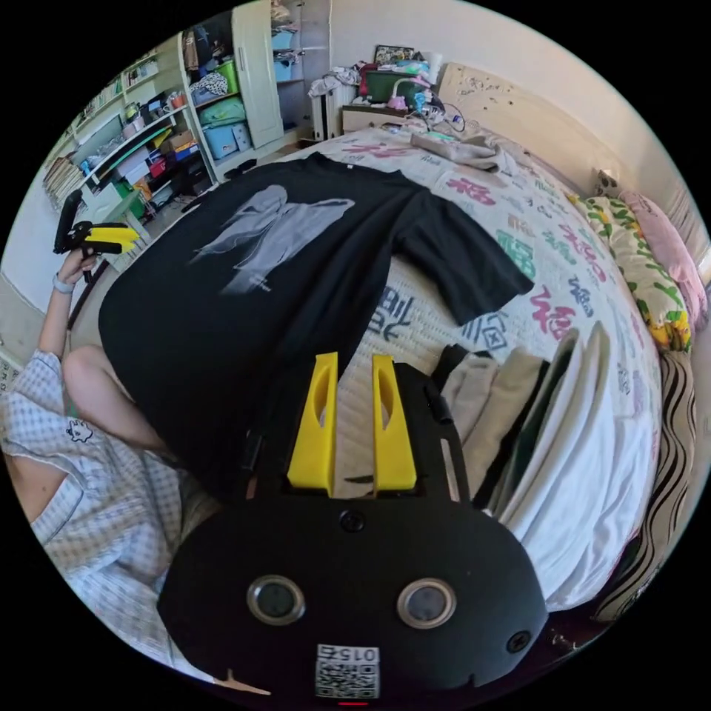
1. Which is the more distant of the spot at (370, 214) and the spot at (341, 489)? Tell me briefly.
The spot at (370, 214) sits farther back.
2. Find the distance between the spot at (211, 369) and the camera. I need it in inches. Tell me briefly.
It's about 7.9 inches away.
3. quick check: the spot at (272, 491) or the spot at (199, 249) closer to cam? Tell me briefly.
Looks like the spot at (272, 491).
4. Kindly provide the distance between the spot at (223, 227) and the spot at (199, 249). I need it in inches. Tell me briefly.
About 2.4 inches, straight-line.
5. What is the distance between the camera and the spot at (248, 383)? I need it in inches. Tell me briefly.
I'd say 7.8 inches.
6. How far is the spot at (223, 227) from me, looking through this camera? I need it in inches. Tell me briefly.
The camera is 11.0 inches from the spot at (223, 227).
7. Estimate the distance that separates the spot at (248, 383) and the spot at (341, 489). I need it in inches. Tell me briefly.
Straight line: 5.4 inches.
